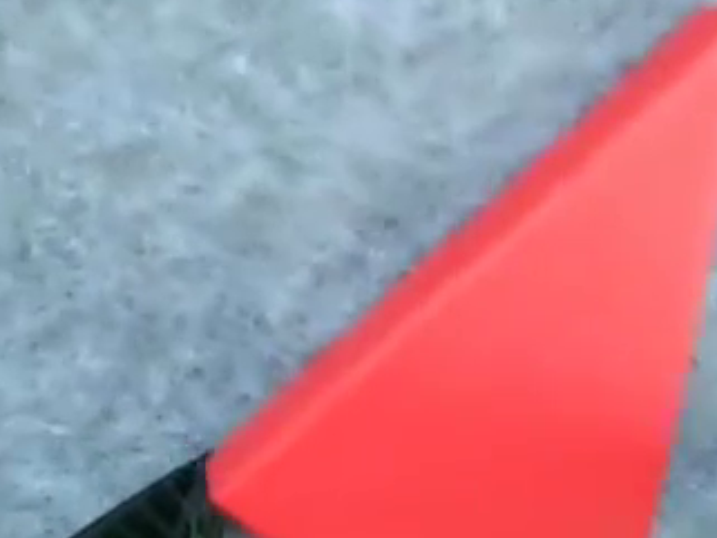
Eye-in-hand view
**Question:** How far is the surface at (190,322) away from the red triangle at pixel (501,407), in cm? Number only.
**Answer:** 3.3

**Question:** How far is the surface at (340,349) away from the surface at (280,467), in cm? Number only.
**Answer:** 1.4

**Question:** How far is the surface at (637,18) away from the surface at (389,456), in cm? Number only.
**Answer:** 4.8

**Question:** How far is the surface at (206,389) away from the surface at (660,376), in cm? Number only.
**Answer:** 4.6

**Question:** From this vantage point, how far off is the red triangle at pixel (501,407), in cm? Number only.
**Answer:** 10.1

